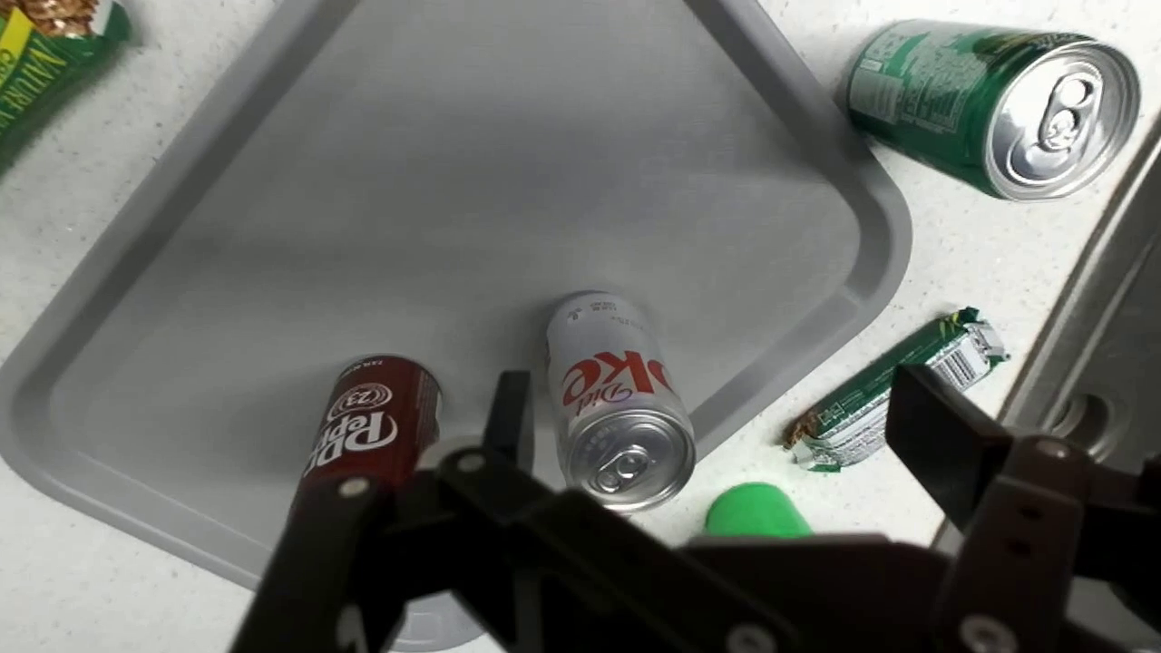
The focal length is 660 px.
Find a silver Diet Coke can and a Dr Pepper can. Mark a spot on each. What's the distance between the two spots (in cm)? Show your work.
Silver Diet Coke can: at (610, 399), depth ≈ 26.2 cm
Dr Pepper can: at (372, 417), depth ≈ 29.6 cm
Difference across the image ≈ 10.6 cm
Depth difference = 29.6 − 26.2 = 3.4 cm
Total distance = √(difference across the image² + depth difference²) = √(10.6² + 3.4²) = 11.1 cm
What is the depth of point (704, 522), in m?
0.438
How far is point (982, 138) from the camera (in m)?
0.223
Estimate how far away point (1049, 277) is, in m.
0.379
